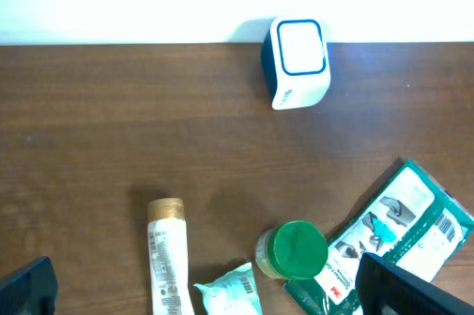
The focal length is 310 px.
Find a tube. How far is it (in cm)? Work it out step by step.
Location: (171, 290)
Edges: (150, 267), (187, 265)
Apparent size = √((187 − 150)² + (267 − 265)²) = 37 px
True size ≈ 4.6 cm
Depth = focal length × true size / apparent size = 310 × 4.6 / 37 = 38.5 cm
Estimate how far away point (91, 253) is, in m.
0.398
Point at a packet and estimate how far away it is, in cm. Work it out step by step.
Location: (231, 299)
Edges: (205, 309), (258, 297)
Apparent size = √((258 − 205)² + (309 − 297)²) = 54 px
True size ≈ 6.7 cm
Depth = focal length × true size / apparent size = 310 × 6.7 / 54 = 38.5 cm
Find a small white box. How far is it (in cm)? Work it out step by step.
Location: (296, 66)
Edges: (290, 18), (300, 107)
Apparent size = √((300 − 290)² + (107 − 18)²) = 90 px
True size ≈ 13.7 cm
Depth = focal length × true size / apparent size = 310 × 13.7 / 90 = 47.2 cm
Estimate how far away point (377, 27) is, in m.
0.557
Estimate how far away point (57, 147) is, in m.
0.442
